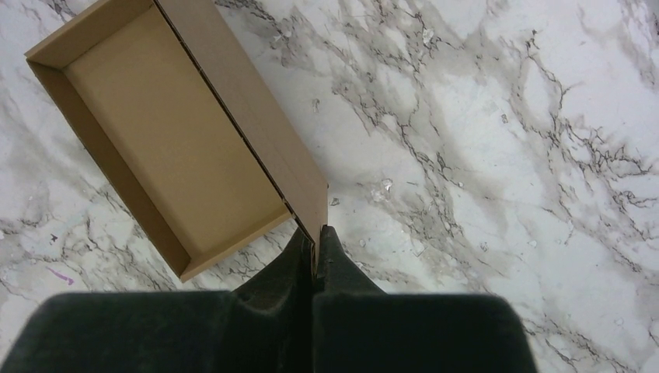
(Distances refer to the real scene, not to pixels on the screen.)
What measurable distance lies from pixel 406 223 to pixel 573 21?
206mm

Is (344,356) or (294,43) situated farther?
(294,43)

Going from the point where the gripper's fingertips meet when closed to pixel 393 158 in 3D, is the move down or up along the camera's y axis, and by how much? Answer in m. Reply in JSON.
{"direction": "up", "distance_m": 0.044}

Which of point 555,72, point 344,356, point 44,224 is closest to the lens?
point 344,356

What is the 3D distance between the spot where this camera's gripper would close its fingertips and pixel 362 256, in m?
0.143

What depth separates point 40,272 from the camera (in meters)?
0.290

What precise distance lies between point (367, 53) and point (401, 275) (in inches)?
7.24

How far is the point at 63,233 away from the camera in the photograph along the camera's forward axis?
0.940ft

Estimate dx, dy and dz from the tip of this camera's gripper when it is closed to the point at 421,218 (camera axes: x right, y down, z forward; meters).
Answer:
(0.080, 0.006, 0.130)

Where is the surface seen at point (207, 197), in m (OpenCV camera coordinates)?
(-0.103, 0.008, 0.279)

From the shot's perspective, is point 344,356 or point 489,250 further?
point 489,250

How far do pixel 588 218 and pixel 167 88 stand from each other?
0.361 metres

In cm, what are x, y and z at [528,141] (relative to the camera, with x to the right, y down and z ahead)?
(15.9, -3.8, 27.1)

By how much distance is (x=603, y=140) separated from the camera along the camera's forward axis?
10.64 inches

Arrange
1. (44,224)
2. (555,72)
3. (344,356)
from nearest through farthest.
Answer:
1. (344,356)
2. (555,72)
3. (44,224)

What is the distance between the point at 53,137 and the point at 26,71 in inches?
2.21

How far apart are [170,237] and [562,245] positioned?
1.067 ft

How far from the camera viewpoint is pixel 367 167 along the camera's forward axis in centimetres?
27.6

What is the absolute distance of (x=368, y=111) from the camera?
0.890ft

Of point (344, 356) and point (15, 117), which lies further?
point (15, 117)

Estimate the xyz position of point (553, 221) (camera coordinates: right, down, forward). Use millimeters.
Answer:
(184, 28, 278)

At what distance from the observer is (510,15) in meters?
0.262

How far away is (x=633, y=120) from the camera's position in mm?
268

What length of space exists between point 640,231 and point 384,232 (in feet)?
0.699

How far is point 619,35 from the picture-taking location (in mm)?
262

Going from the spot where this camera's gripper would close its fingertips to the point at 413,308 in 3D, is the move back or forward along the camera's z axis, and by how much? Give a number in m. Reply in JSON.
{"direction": "back", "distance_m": 0.117}

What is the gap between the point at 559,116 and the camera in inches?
10.60
